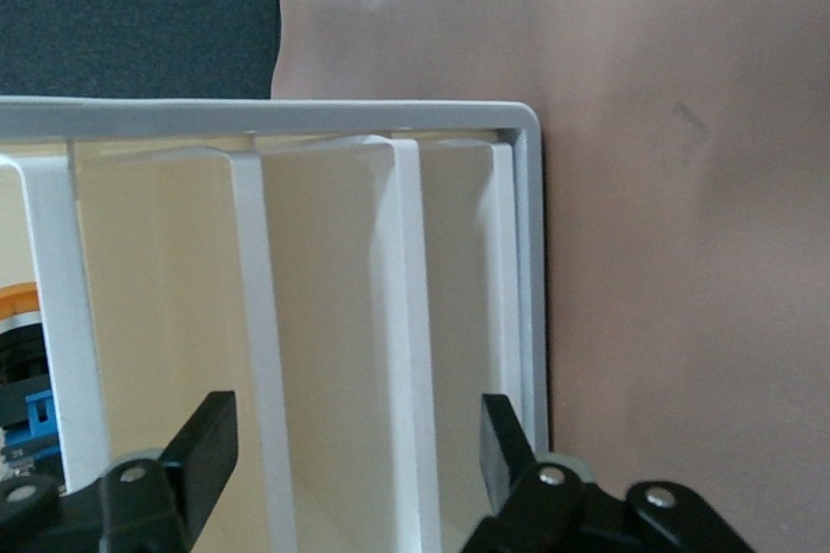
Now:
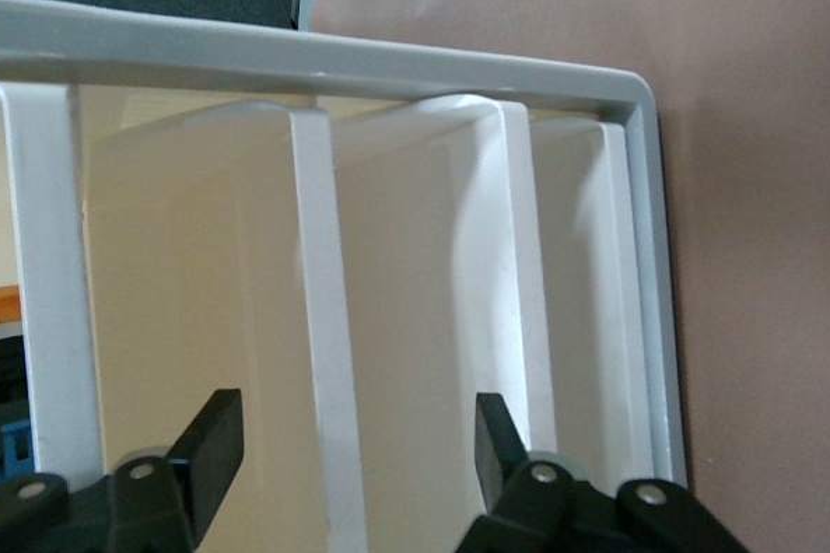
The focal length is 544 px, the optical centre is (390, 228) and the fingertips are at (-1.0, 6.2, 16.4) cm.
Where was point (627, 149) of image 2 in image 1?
[514, 166]
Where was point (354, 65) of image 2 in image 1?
[278, 122]
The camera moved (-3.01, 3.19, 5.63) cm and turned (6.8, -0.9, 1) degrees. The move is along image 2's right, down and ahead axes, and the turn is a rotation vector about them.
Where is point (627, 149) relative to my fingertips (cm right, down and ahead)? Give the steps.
In image 1: (514, 166)
Lens distortion: small
Corrected for the turn = (514, 166) rotated by (-6.8, 0.9, -1) degrees = (522, 229)
Shift in x = 522 - 627 = -105 px
Pixels from centre = 522 - 390 = 132 px
Depth = (focal length * move right - pixels from centre * move ahead) / shift = (544 * (-3.01) - 132 * 5.63) / (-105) = (-1637.44 - 743.16) / (-105) = -2380.6 / (-105) = 22.7 cm
Right of the camera = (x - centre x) * depth / focal length = (627 - 390) * 22.7 / 544 = 9.9 cm
Down from the camera = (y - centre y) * depth / focal length = (149 - 228) * 22.7 / 544 = -3.3 cm
From the fingertips = (right, down, depth) - fingertips = (9.9, -3.3, 22.7) - (-1.0, 6.2, 16.4) = (10.9, -9.5, 6.3) cm
Would the fingertips close on that exact spot? no
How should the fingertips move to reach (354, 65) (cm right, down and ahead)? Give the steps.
In image 1: (278, 122)
Lens distortion: small
Corrected for the turn = (278, 122) rotated by (-6.8, 0.9, -1) degrees = (287, 190)
Shift in y = 190 - 65 = 125 px
Pixels from centre = 190 - 228 = -38 px
Depth = (focal length * move down - pixels from centre * move ahead) / shift = (544 * 3.19 - (-38) * 5.63) / 125 = (1735.36 - (-213.94)) / 125 = 1949.3 / 125 = 15.6 cm
Right of the camera = (x - centre x) * depth / focal length = (354 - 390) * 15.6 / 544 = -1.0 cm
Down from the camera = (y - centre y) * depth / focal length = (65 - 228) * 15.6 / 544 = -4.7 cm
From the fingertips = (right, down, depth) - fingertips = (-1.0, -4.7, 15.6) - (-1.0, 6.2, 16.4) = (0.0, -10.9, -0.8) cm
Would the fingertips close on that exact spot? no
